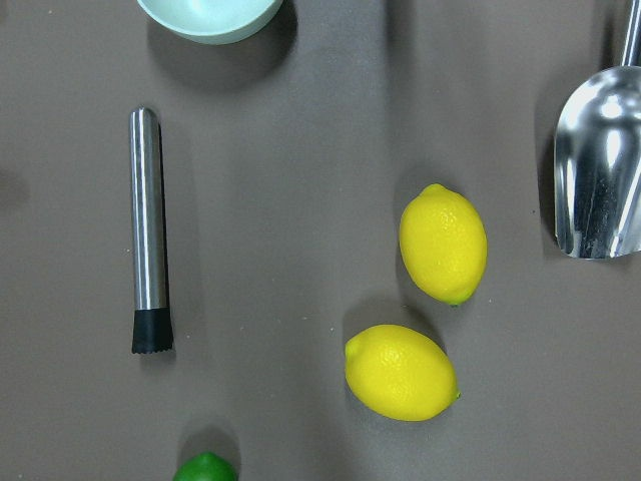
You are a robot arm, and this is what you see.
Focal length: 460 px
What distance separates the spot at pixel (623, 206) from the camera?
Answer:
36.3 cm
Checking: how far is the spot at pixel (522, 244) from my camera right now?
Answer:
38.7 cm
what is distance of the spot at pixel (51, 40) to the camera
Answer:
42.2 cm
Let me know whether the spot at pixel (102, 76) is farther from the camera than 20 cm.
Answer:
yes
